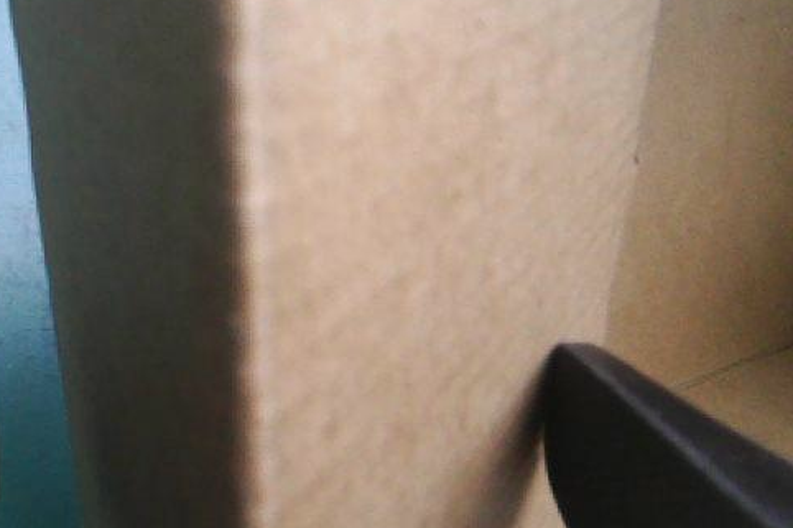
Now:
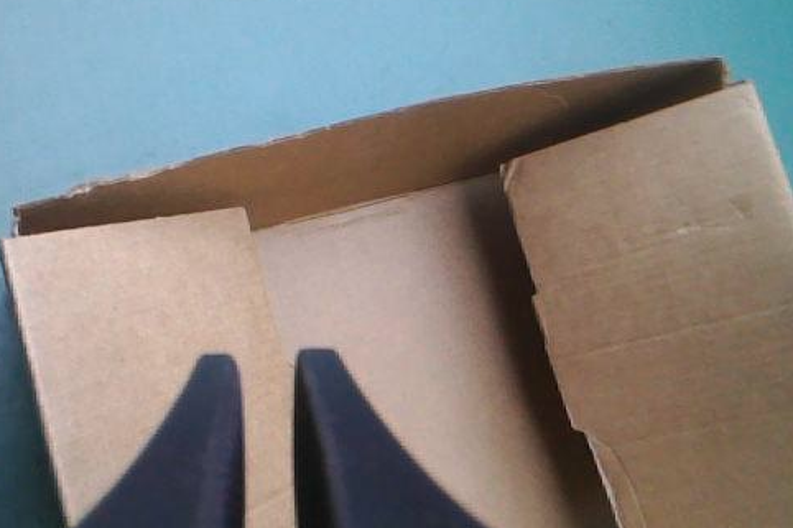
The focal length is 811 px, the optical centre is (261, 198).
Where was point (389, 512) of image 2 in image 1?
on the gripper
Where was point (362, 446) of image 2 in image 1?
on the gripper
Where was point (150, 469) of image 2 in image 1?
on the gripper
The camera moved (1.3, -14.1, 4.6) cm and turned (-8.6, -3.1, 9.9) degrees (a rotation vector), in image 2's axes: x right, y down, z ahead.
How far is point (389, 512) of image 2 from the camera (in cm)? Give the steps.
Same point in image 1: it moves with the camera, so can't triangulate
Depth ≈ 7.6 cm
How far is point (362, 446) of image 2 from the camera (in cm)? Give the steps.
Same point in image 1: it moves with the camera, so can't triangulate
Depth ≈ 8.8 cm
